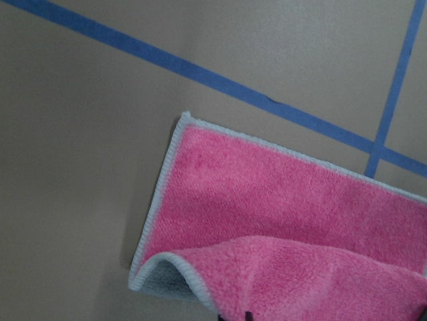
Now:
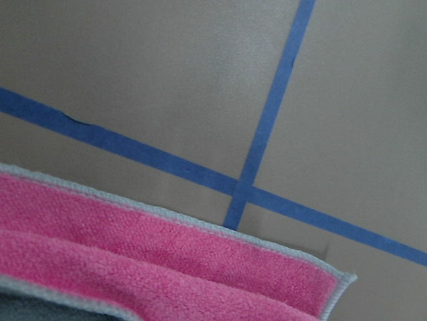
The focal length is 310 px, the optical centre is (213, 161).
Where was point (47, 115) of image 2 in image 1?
[257, 98]
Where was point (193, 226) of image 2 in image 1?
[346, 175]
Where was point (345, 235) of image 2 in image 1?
out of view
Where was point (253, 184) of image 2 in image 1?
[384, 145]
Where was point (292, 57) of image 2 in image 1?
[411, 48]
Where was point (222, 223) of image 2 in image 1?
[363, 174]
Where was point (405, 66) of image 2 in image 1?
out of view
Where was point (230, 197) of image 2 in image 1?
[368, 154]
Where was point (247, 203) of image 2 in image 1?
[380, 159]
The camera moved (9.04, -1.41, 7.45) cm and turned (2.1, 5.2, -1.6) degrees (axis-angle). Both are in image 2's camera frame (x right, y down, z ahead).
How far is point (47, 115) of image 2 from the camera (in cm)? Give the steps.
In image 1: (257, 98)
Lens distortion: small
Without the rotation = (257, 98) rotated by (-2.1, -5.2, 1.6) degrees = (230, 111)
Disparity in x = 230 - 47 = 183 px
Pixels from centre = 230 - 213 = 17 px
Depth = (focal length * move right - pixels from centre * move ahead) / disparity = (310 * 9.04 - 17 * 7.45) / 183 = (2802.4 - 126.65) / 183 = 2675.75 / 183 = 14.6 cm
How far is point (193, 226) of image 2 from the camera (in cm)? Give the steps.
In image 1: (346, 175)
Lens distortion: small
Without the rotation = (346, 175) rotated by (-2.1, -5.2, 1.6) degrees = (314, 189)
Disparity in x = 314 - 193 = 121 px
Pixels from centre = 314 - 213 = 101 px
Depth = (focal length * move right - pixels from centre * move ahead) / disparity = (310 * 9.04 - 101 * 7.45) / 121 = (2802.4 - 752.45) / 121 = 2049.95 / 121 = 16.9 cm
